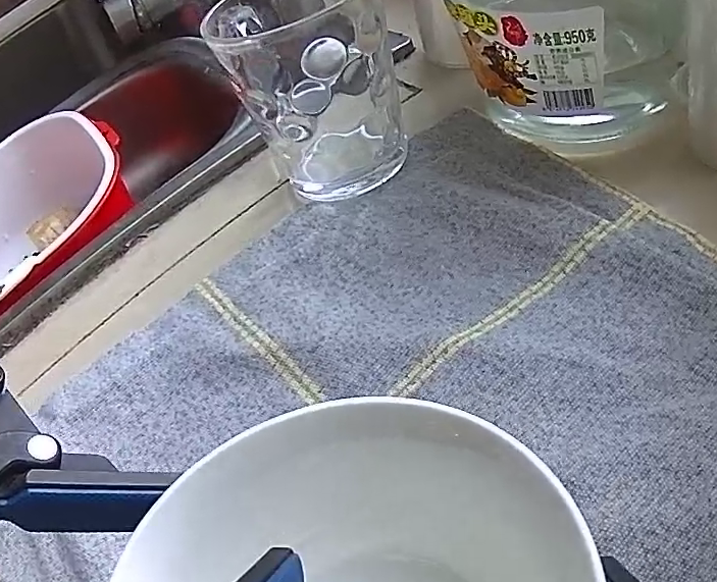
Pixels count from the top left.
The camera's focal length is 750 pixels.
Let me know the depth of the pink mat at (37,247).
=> This image doesn't seem to have a pink mat in it.
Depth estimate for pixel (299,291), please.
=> From the viewpoint of this photo, pixel (299,291) is 328 mm away.
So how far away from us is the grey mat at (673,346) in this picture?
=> In this image, the depth of the grey mat at (673,346) is roughly 257 mm.
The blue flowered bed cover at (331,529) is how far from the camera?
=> No blue flowered bed cover in view, so I can't say.
